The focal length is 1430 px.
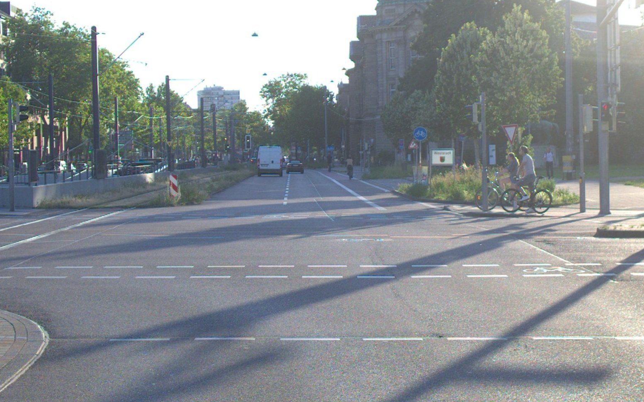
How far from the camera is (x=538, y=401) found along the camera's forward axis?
30.4ft

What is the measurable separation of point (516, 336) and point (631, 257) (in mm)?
9586

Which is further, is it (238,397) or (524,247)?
(524,247)

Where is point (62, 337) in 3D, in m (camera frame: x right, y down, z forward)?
(-2.22, 1.16, 12.22)

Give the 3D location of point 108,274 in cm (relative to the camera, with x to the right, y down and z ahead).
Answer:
(-283, 97, 1886)

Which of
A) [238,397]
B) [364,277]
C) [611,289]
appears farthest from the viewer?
[364,277]

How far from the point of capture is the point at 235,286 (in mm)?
16982

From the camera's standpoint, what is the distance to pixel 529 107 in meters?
55.8

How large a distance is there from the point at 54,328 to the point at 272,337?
2.05 meters

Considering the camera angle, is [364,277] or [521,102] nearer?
[364,277]

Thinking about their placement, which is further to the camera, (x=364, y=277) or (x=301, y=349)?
(x=364, y=277)

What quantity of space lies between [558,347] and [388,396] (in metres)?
2.83

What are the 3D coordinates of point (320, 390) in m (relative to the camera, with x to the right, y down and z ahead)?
(-0.01, 1.23, 9.36)

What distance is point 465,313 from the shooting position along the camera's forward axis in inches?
554

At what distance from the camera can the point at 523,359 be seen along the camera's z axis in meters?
10.9

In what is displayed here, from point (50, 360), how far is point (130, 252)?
12092 millimetres

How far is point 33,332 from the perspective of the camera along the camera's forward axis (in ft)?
40.4

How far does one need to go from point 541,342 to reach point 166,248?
1296 centimetres

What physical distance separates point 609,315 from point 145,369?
17.2 feet

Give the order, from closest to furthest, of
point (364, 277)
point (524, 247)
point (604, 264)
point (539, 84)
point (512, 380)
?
1. point (512, 380)
2. point (364, 277)
3. point (604, 264)
4. point (524, 247)
5. point (539, 84)

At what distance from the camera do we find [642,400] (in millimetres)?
9052

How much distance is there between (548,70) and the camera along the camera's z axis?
180ft

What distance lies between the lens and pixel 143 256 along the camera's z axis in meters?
22.0
